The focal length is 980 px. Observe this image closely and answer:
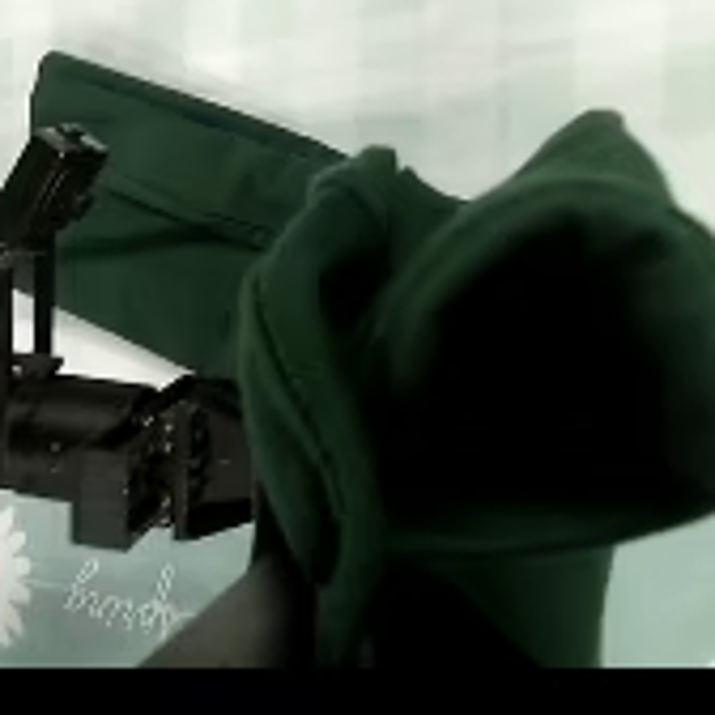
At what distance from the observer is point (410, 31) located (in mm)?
504

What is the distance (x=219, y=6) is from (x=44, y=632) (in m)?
0.41

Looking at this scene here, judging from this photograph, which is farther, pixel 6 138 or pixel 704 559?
pixel 6 138

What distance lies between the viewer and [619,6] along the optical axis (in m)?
0.45

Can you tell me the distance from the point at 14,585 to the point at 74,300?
0.667ft

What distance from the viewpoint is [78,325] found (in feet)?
2.04

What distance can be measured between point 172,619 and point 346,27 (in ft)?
1.16

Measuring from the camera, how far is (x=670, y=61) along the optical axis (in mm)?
437

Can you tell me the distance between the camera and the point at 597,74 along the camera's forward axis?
1.489ft

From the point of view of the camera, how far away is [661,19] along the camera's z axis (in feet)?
1.44

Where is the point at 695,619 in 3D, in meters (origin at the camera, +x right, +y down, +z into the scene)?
(0.144, 0.112, 0.420)

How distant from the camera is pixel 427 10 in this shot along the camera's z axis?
499mm

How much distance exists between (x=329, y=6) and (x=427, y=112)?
8.8cm

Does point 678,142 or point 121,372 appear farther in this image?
point 121,372

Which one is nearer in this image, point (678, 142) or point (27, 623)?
point (678, 142)

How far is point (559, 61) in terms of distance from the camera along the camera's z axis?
46.3 centimetres

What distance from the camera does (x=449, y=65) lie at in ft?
1.61

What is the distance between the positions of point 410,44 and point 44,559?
15.74 inches

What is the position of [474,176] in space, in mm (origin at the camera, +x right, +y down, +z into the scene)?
(58, -89, 484)

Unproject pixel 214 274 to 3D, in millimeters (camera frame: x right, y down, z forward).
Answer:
(-82, -47, 555)

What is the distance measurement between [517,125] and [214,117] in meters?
0.18
